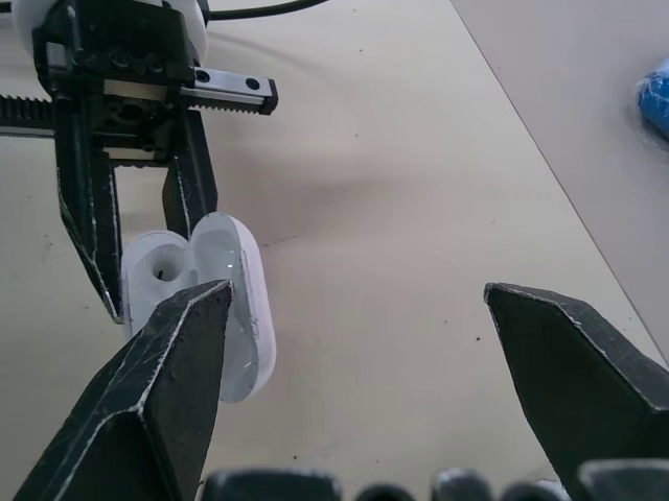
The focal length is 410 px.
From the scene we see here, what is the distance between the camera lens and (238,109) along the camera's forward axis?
15.6 cm

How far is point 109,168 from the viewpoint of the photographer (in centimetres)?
12.8

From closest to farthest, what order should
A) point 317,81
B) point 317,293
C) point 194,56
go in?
point 194,56
point 317,293
point 317,81

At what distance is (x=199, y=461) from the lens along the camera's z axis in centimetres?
7.3

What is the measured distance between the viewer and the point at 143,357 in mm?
65

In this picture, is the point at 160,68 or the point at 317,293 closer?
the point at 160,68

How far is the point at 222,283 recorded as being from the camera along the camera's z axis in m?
0.100

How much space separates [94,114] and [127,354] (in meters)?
0.101

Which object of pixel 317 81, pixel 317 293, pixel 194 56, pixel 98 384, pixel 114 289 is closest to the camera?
pixel 98 384

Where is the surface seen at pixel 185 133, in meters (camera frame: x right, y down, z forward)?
(-0.053, -0.042, 0.144)

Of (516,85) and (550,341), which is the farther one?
(516,85)

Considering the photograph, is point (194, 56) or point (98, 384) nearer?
point (98, 384)

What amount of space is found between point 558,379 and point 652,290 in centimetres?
25.1

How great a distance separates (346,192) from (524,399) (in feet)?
0.547

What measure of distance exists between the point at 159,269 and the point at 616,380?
0.359 feet

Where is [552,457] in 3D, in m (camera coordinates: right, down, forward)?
(0.042, 0.040, 0.078)

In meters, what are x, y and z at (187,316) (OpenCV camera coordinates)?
(-0.027, 0.012, 0.075)

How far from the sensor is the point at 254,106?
157 mm

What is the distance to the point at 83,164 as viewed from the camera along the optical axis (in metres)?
0.124

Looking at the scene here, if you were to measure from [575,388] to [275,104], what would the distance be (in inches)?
5.39

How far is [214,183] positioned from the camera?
0.145 meters

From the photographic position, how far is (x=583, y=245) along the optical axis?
0.874 feet

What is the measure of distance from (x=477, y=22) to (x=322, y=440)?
35.6cm
